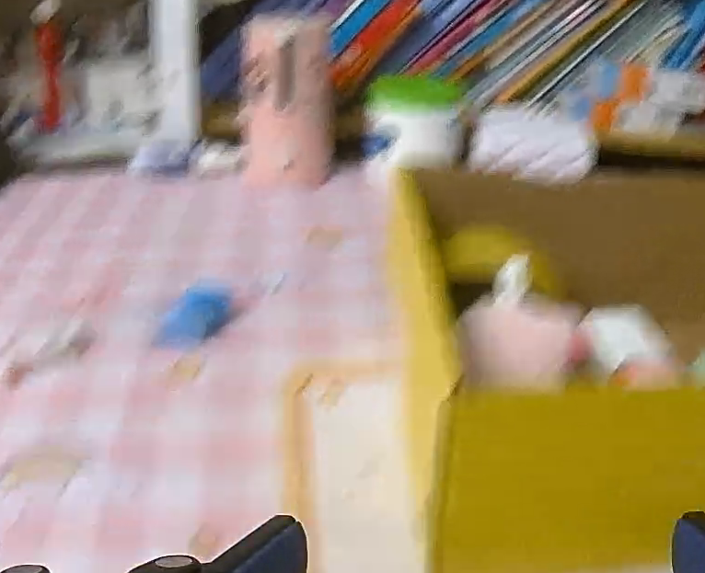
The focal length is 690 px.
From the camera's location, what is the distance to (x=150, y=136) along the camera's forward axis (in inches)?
31.54

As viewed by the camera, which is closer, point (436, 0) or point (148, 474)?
point (148, 474)

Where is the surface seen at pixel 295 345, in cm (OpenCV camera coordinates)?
(-3.6, 3.6, 42.9)

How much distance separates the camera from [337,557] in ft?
0.942

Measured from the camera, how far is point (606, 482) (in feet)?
0.766

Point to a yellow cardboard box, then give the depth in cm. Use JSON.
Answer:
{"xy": [675, 461], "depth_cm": 23.1}

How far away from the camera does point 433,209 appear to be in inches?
15.63

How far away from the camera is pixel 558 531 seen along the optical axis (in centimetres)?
24.7

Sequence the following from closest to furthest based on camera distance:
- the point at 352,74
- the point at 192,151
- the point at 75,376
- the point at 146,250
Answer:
the point at 75,376
the point at 146,250
the point at 192,151
the point at 352,74

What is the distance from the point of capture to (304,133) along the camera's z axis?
0.629 m

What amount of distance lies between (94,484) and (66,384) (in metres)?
0.091

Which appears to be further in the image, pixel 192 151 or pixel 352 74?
pixel 352 74

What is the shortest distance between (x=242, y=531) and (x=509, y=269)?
0.179 metres

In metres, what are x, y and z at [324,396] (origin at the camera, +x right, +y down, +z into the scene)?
(-0.016, 0.062, 0.385)

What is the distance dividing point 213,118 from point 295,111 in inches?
5.81

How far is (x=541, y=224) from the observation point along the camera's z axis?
40.3 centimetres

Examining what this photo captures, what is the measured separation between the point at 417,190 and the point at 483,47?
43.0 centimetres

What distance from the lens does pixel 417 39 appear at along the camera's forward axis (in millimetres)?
738
